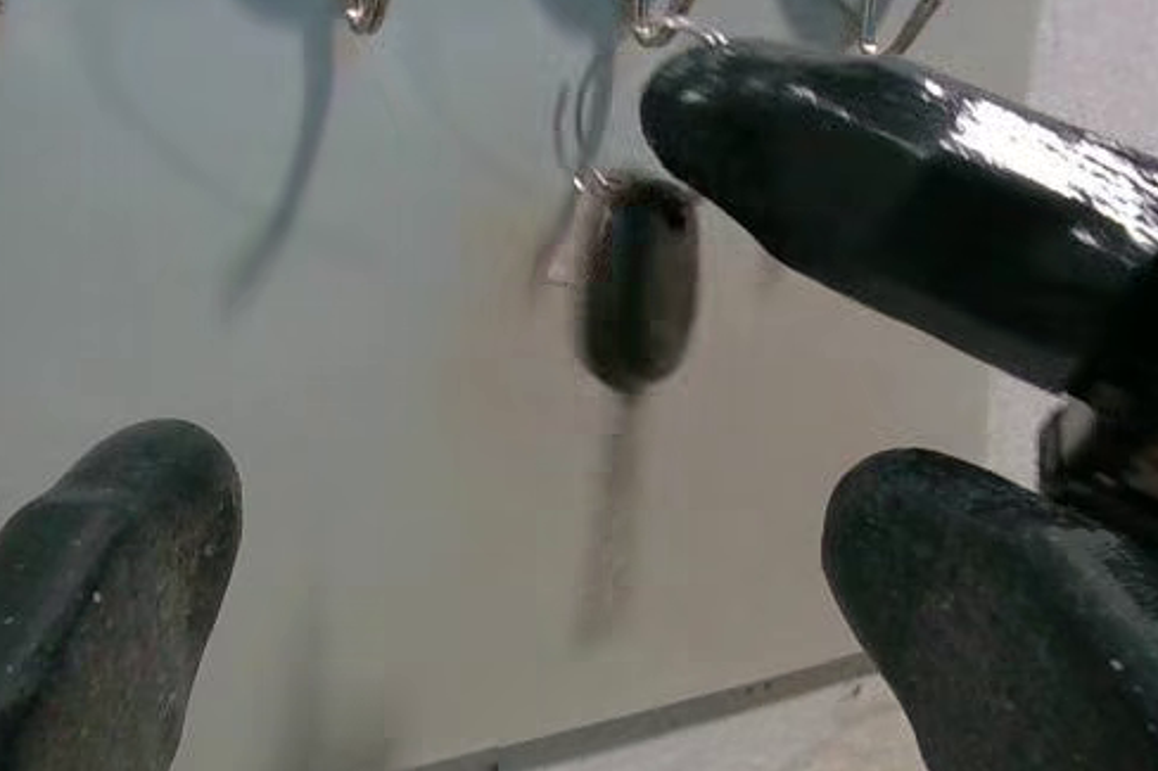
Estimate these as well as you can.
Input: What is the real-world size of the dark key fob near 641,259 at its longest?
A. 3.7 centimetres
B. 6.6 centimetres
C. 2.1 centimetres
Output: A
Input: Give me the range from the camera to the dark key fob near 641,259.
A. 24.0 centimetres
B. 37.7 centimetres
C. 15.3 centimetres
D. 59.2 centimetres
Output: C
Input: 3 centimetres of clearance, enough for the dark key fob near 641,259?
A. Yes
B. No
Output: A
